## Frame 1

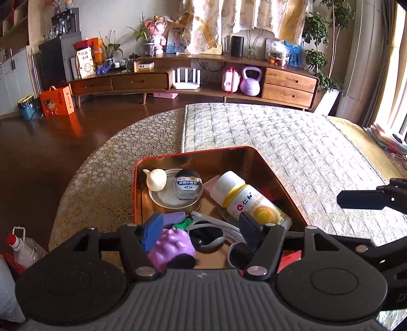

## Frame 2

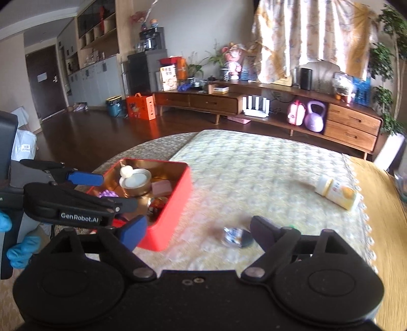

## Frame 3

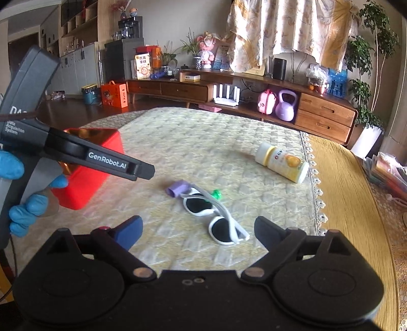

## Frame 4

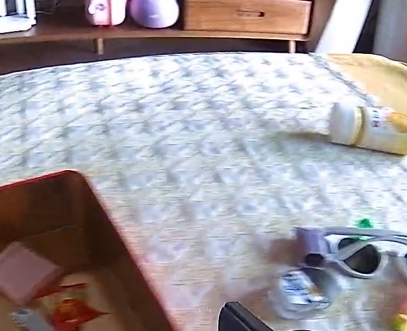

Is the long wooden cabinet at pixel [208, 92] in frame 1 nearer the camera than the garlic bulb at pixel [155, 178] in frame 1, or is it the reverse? The garlic bulb.
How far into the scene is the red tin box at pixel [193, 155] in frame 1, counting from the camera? 0.28 meters.
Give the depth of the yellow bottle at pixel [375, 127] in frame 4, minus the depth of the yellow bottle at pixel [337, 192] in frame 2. 0.16 meters.
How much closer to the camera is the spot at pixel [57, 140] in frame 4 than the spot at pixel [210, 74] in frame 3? 1.17 meters.
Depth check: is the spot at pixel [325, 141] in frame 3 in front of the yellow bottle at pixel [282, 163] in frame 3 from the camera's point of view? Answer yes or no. No.
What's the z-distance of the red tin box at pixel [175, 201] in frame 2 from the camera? 0.33 meters.
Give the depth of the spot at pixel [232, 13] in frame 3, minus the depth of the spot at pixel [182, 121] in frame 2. -0.88 meters.
